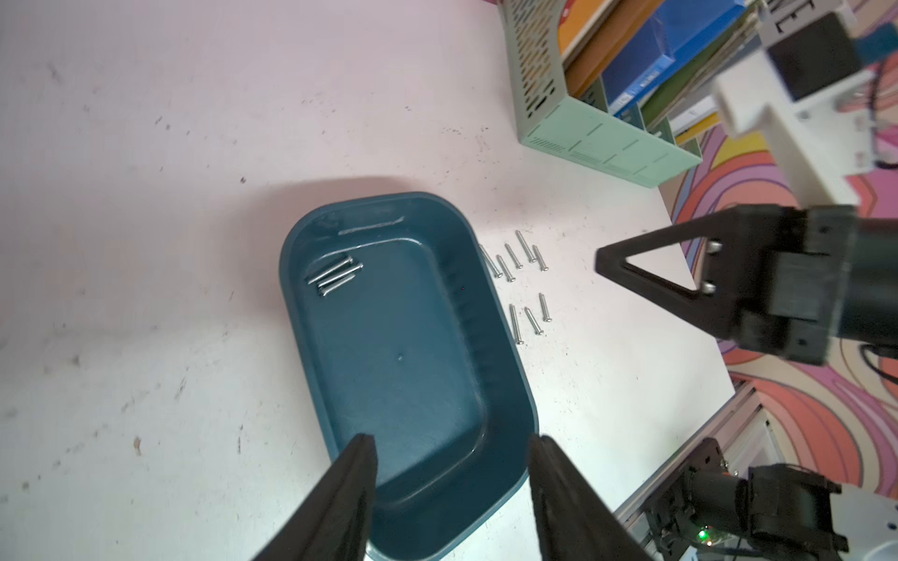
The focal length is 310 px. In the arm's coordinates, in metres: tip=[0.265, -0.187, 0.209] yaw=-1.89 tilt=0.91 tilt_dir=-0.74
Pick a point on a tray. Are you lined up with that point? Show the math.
Tray: at (409, 355)
Going straight down, the gripper lands at: (340, 415)
Gap right in the image ≈ 0.058 m
Gap up in the image ≈ 0.048 m
Image right, in the arm's axes = (cos(yaw), sin(yaw)) = (cos(-1.89), sin(-1.89)) = (-0.314, -0.949)
Image up, in the arm's axes = (-sin(yaw), cos(yaw)) = (0.949, -0.314)
Move = gap right × image right + gap up × image up = 0.058 × (-0.314, -0.949) + 0.048 × (0.949, -0.314) = (0.027, -0.070) m
Goal = tip + move = (0.265, -0.187) + (0.027, -0.070) = (0.292, -0.257) m
Length of the move = √(0.027² + (-0.070)²) = 0.075 m
Lined up (within 0.02 m)? 0.075 ≥ 0.02, so no
